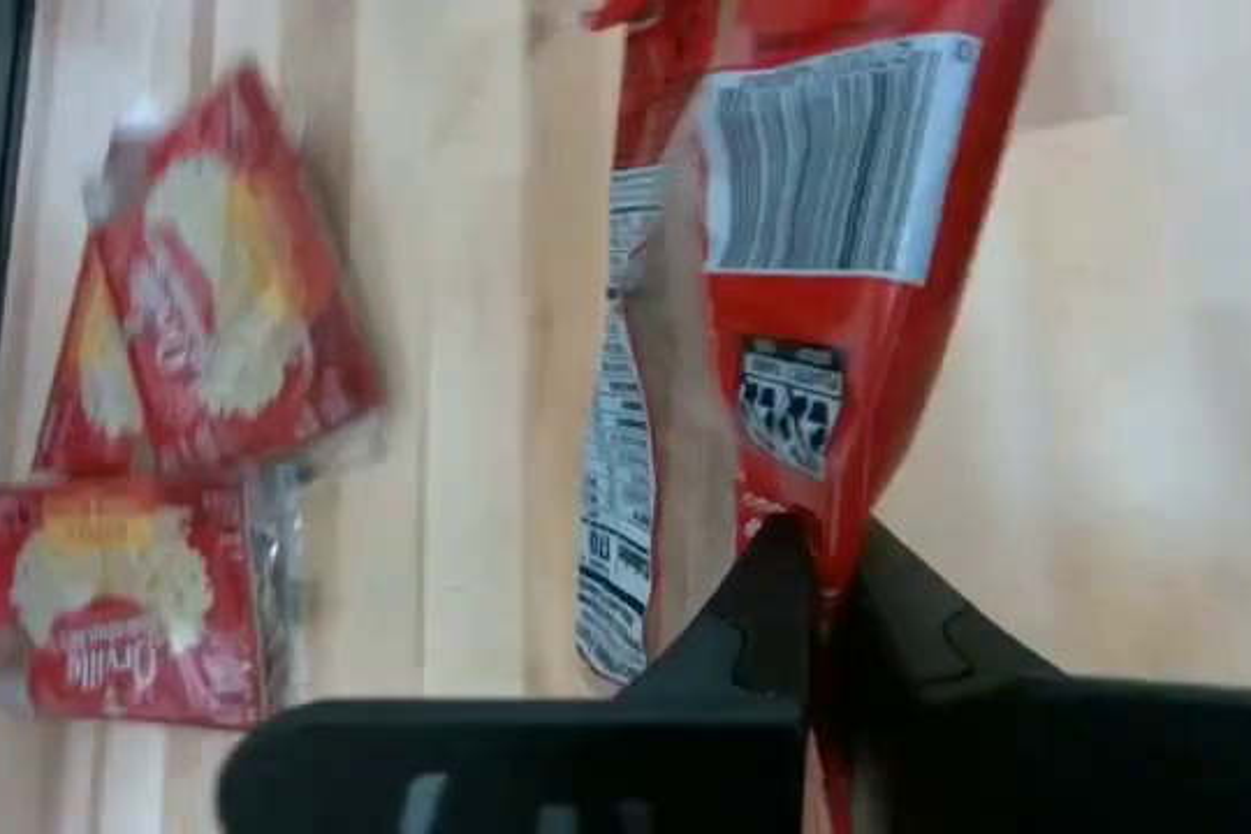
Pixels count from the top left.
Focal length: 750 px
Please give distance of the barcode located at (830, 128) from the popcorn bag located at (142, 568). -> 333 millimeters
What would you say the width of the barcode located at (830, 128) is? -> 27 millimeters
